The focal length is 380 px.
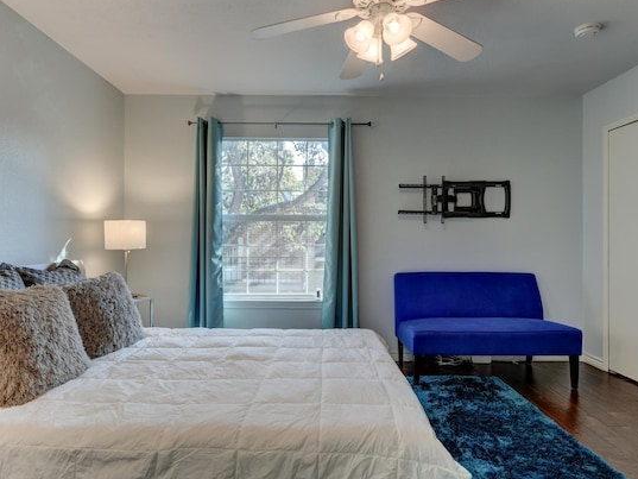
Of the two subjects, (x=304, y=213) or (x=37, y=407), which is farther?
(x=304, y=213)

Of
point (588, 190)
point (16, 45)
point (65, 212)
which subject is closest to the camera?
point (16, 45)

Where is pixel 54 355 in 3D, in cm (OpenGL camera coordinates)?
(-110, -48, -159)

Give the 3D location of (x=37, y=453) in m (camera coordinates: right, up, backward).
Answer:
(-0.90, -0.68, -1.22)

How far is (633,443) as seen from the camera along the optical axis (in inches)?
83.4

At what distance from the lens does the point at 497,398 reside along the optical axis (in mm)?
2697

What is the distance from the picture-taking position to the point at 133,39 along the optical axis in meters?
2.60

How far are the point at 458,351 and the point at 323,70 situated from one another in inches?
95.3

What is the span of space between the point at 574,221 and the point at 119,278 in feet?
12.8

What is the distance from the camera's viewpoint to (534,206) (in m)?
3.62

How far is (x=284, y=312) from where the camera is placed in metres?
3.63

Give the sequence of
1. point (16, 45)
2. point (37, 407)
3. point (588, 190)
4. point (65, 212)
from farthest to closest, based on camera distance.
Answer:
1. point (588, 190)
2. point (65, 212)
3. point (16, 45)
4. point (37, 407)

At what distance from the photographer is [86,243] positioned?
309 centimetres

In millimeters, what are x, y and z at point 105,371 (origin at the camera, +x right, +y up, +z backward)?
(-984, -607, -1767)

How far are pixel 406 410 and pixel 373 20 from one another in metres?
1.67

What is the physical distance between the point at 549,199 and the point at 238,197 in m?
2.98

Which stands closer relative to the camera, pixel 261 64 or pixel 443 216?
pixel 261 64

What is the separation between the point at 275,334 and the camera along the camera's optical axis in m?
2.44

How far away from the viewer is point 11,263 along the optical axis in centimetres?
230

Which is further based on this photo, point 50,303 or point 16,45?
point 16,45

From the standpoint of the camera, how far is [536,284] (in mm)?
3497

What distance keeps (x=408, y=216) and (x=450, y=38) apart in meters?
1.95

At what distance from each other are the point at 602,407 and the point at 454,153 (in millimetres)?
2313
